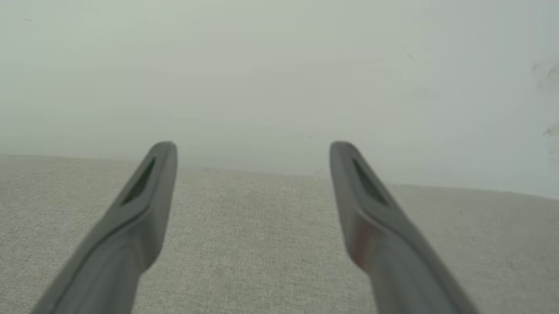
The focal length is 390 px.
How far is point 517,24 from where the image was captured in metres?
0.528

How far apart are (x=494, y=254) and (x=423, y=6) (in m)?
0.339

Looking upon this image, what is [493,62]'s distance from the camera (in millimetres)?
556

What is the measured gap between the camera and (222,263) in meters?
0.335

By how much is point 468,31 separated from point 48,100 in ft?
2.296

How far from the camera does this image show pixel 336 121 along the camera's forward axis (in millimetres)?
624

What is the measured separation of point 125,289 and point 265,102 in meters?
0.562

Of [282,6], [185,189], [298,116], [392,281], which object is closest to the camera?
[392,281]

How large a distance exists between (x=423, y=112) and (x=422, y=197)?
0.619 feet

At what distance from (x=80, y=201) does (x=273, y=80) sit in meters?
0.332

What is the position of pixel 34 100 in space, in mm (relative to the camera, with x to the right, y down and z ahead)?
(-455, -104, 673)

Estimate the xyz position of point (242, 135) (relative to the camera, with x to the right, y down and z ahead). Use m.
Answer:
(-0.063, -0.037, 0.651)

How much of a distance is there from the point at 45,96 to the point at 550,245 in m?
0.765

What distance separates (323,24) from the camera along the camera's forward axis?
0.559 metres

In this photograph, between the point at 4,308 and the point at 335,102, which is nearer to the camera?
the point at 4,308

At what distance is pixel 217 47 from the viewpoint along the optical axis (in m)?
0.592

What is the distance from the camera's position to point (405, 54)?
1.856 feet

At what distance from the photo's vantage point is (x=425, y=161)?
0.636 metres

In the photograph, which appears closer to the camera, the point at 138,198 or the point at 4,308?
the point at 138,198

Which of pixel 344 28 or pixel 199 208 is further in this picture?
pixel 344 28

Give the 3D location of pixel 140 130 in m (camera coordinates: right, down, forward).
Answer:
(-0.247, -0.047, 0.668)

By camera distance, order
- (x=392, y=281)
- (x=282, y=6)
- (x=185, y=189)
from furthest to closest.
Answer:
(x=282, y=6)
(x=185, y=189)
(x=392, y=281)

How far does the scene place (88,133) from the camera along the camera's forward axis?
68.5 cm
